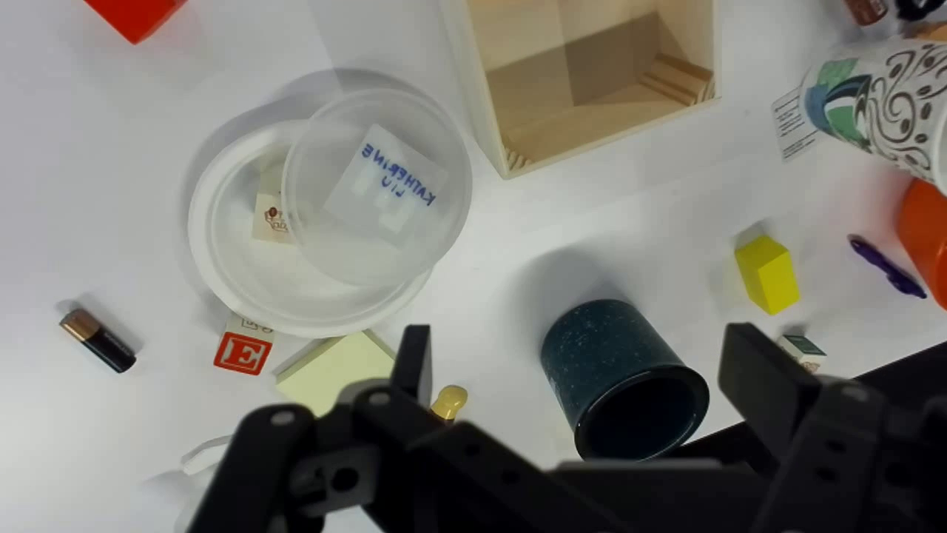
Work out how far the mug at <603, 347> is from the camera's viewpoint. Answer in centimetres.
39.8 cm
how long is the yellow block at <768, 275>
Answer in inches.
2.7 in
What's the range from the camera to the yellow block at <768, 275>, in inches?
17.7 in
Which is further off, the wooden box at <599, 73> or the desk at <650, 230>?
the desk
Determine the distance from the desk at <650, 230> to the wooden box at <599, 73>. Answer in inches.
5.5 in
